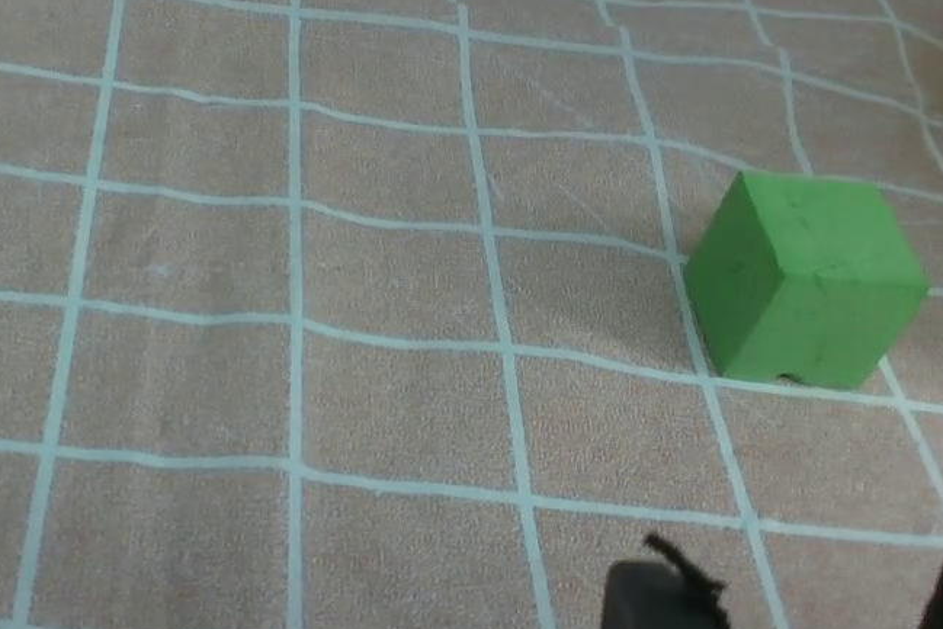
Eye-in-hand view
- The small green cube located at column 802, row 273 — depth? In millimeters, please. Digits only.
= 283
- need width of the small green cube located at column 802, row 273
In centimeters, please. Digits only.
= 5.6
